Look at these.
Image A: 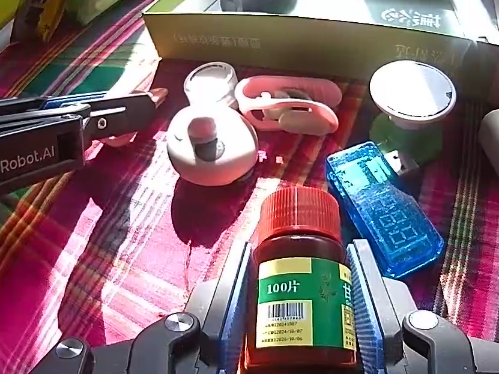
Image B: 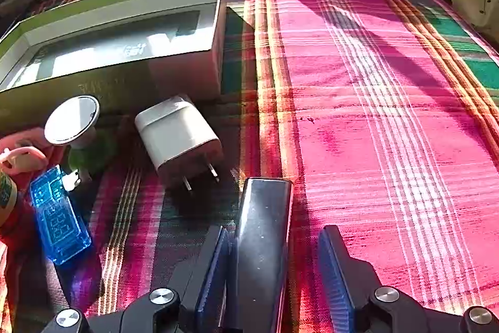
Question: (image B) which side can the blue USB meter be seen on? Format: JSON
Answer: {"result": "left"}

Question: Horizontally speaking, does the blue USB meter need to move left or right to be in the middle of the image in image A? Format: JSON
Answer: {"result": "left"}

